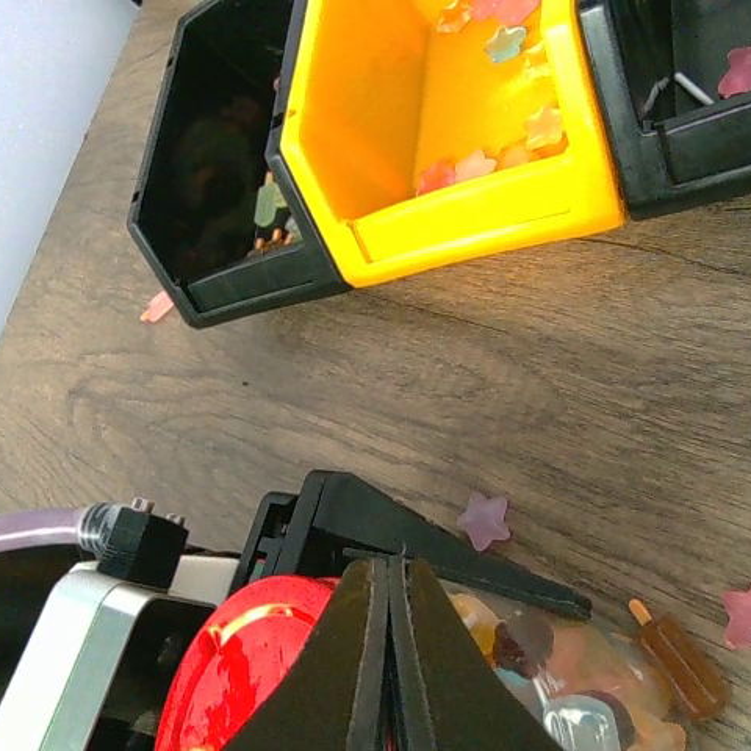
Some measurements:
### Which horizontal and vertical shift centers the end effector on the brown ice-pop? Roughly is fine.
9 cm right, then 8 cm down

### which way to nudge the arm for the red lid, left or right
Left

### Determine if the end effector, advanced 2 cm along its pointing direction, would still be short of the red lid.
No

### How much reach is still needed along the approach axis to get level with the brown ice-pop? Roughly is fine.
~5 cm

